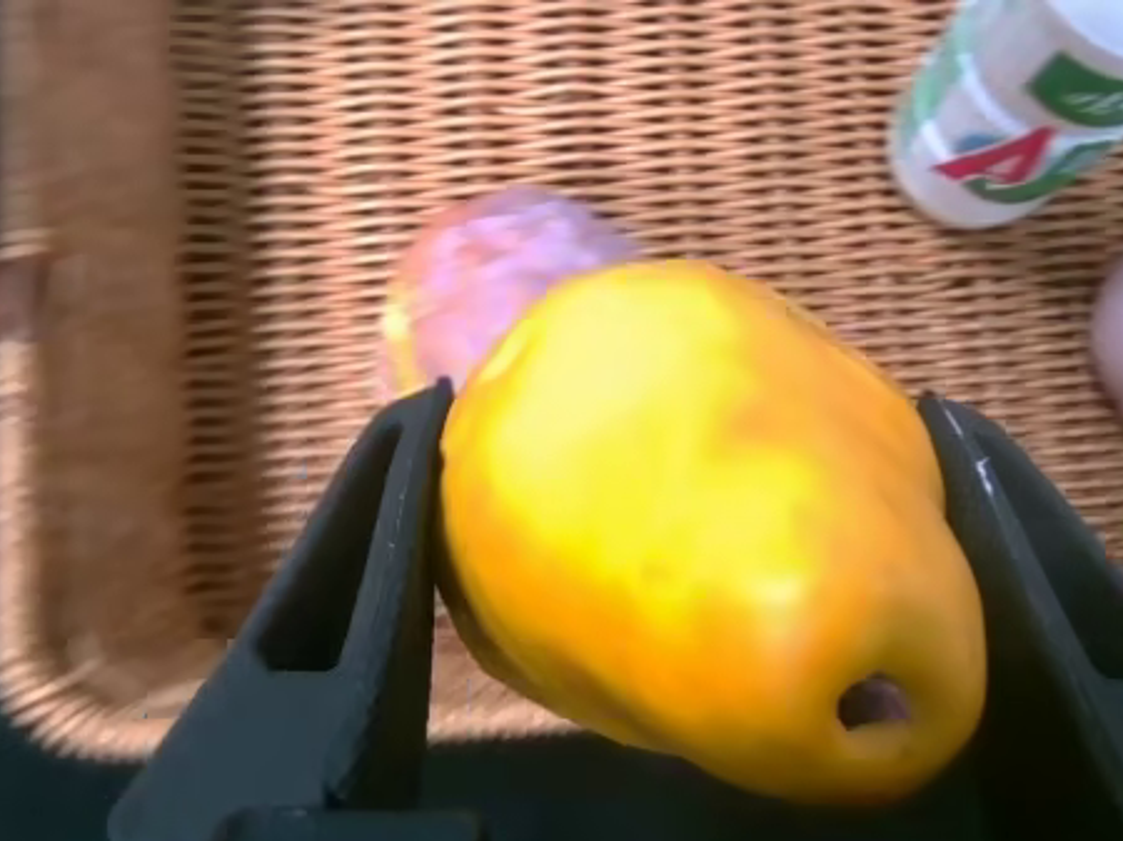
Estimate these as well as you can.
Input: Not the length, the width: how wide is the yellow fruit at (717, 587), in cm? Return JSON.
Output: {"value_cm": 7.0}
